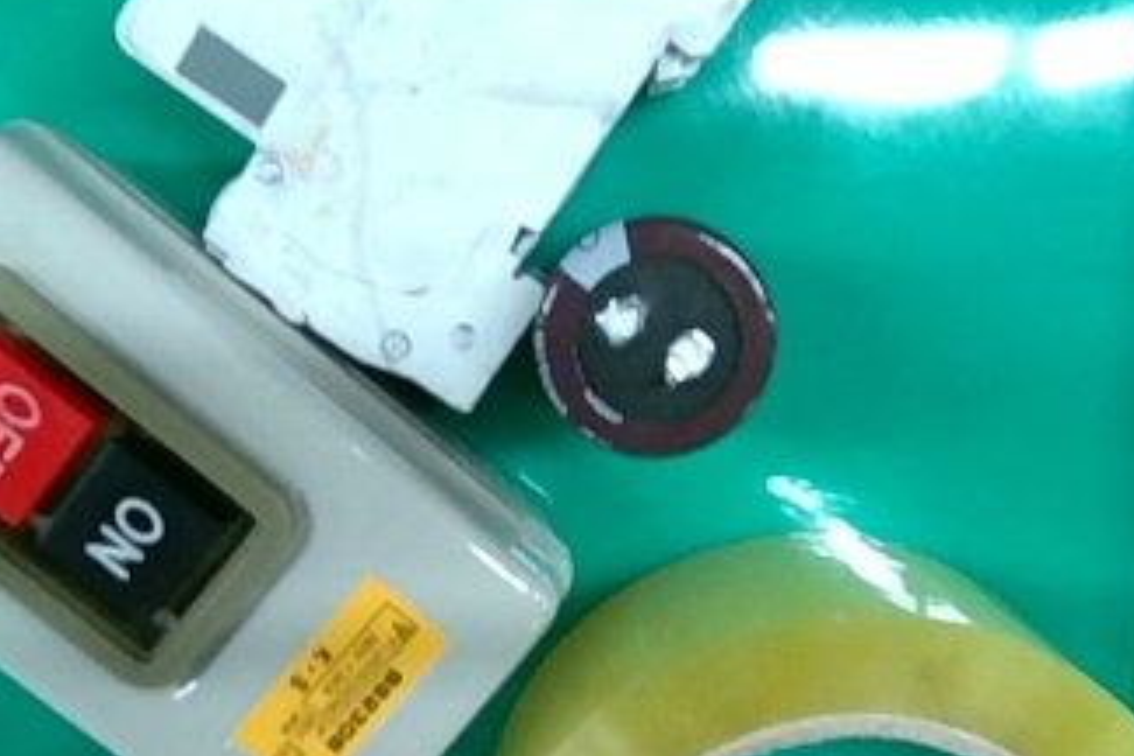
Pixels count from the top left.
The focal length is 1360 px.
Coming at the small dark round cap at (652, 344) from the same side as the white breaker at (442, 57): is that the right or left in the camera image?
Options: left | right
left
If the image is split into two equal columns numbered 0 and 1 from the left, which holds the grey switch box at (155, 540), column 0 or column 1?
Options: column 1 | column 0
column 0
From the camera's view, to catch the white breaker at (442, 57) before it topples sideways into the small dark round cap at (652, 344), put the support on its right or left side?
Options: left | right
right
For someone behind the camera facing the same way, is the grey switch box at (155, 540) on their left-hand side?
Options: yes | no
yes
